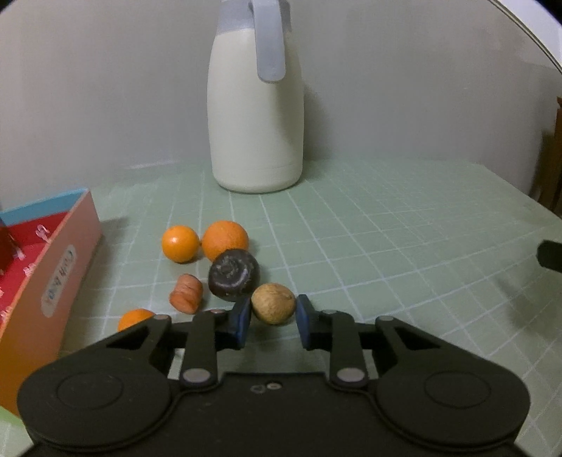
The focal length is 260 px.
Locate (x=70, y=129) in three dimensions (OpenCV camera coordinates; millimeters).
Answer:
(-393, -209, 351)

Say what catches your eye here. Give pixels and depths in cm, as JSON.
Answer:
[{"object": "green grid mat", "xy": [386, 246], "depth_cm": 23.9}, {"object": "tan round fruit", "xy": [273, 307], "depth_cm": 14.0}]

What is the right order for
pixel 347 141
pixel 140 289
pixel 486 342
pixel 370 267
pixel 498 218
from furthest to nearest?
pixel 347 141, pixel 498 218, pixel 370 267, pixel 140 289, pixel 486 342

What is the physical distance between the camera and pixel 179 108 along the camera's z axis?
1.280ft

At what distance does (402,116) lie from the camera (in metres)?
0.465

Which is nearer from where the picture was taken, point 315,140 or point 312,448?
point 312,448

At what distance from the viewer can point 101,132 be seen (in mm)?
374

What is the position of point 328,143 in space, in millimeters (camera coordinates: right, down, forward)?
(101, -183, 475)

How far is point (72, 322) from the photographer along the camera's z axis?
0.503ft

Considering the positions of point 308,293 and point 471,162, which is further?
point 471,162

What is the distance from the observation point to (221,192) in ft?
1.130

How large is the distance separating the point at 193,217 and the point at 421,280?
24.6 centimetres

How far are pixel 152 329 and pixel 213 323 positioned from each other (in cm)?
2.3

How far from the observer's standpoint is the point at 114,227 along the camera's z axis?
0.276 meters

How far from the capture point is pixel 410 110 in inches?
18.06

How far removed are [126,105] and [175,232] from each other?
0.329 m

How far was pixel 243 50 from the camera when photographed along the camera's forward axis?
0.235 meters

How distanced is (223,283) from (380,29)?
53.1cm
